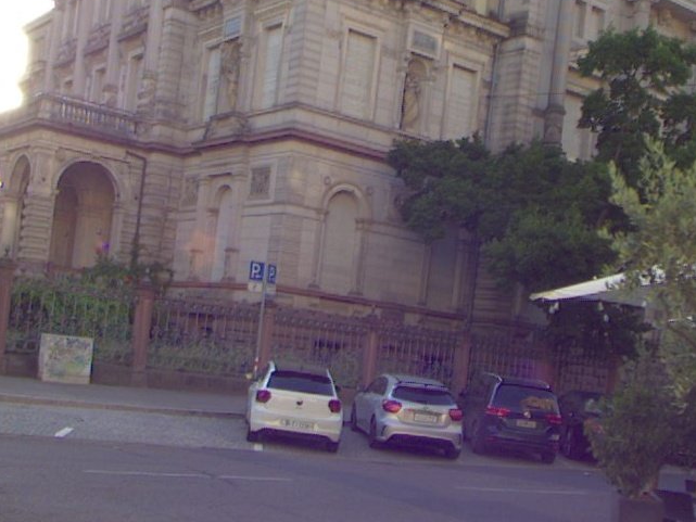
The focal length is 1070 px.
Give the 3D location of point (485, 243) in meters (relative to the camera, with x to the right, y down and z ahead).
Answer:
(4.19, -0.50, 33.04)

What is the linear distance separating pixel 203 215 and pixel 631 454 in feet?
104

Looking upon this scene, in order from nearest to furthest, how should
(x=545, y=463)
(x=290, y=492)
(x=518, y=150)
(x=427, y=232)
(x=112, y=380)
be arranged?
(x=290, y=492)
(x=545, y=463)
(x=112, y=380)
(x=427, y=232)
(x=518, y=150)

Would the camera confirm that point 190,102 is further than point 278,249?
Yes

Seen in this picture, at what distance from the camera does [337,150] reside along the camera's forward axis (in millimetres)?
35461

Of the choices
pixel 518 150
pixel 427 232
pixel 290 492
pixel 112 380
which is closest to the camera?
pixel 290 492

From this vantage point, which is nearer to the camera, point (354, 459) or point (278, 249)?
point (354, 459)

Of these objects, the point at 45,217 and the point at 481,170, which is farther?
the point at 45,217

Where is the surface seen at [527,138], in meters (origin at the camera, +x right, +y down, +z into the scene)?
(6.44, -4.23, 39.27)

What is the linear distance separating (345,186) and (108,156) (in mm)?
9593

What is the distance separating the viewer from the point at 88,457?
14233mm

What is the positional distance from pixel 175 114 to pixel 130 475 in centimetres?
2975

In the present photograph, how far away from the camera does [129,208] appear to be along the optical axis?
40.1 m

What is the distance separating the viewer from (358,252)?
3637 centimetres

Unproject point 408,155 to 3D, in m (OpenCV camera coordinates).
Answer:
(1.94, -3.22, 34.70)

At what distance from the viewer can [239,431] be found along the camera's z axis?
2153 centimetres

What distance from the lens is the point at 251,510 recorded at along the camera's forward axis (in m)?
10.7

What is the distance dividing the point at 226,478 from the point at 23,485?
12.1 ft

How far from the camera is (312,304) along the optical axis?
35.0 metres

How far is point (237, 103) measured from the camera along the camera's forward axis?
3798 cm

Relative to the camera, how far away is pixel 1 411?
63.4 ft

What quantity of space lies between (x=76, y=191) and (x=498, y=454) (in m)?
24.8

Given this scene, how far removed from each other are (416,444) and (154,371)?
311 inches
